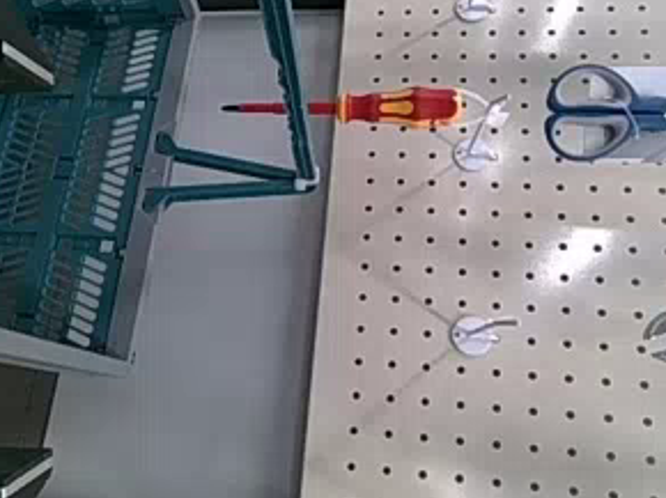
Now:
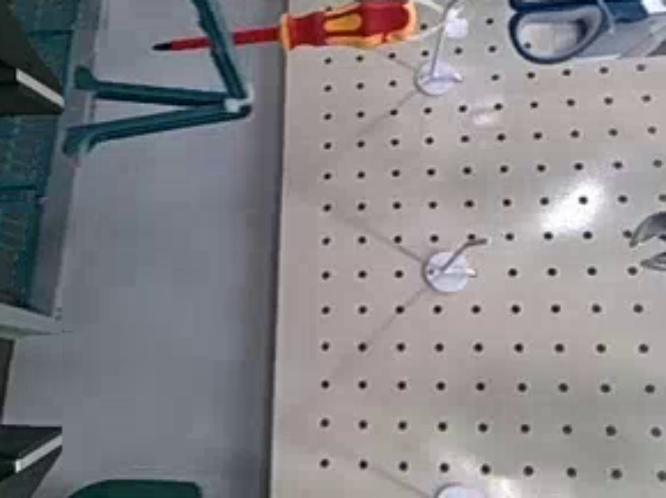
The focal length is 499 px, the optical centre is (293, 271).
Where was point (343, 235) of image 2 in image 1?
[378, 293]
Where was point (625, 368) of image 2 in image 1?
[629, 439]
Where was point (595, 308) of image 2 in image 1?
[605, 381]
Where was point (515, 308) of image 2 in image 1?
[532, 375]
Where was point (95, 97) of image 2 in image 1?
[172, 161]
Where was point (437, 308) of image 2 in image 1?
[460, 369]
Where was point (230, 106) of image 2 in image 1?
[299, 186]
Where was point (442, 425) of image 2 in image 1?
[459, 478]
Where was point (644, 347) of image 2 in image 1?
[647, 421]
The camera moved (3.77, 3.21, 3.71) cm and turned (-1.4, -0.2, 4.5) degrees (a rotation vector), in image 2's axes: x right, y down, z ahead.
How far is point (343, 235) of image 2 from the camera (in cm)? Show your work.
In image 1: (378, 293)
Lens distortion: small
With the camera's turn undone = (378, 293) rotated by (1.4, 0.2, -4.5) degrees = (381, 274)
Disparity in y = 274 - 235 = 39 px
Pixels from centre = 274 - 271 = 3 px
Depth = (focal length * move down - pixels from centre * move ahead) / disparity = (499 * 3.21 - 3 * 3.71) / 39 = (1601.79 - 11.13) / 39 = 1590.66 / 39 = 40.8 cm
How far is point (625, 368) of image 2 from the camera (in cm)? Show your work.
In image 1: (629, 439)
Lens distortion: small
With the camera's turn undone = (629, 439) rotated by (1.4, 0.2, -4.5) degrees = (641, 399)
Disparity in y = 399 - 368 = 31 px
Pixels from centre = 399 - 271 = 128 px
Depth = (focal length * move down - pixels from centre * move ahead) / disparity = (499 * 3.21 - 128 * 3.71) / 31 = (1601.79 - 474.88) / 31 = 1126.91 / 31 = 36.4 cm
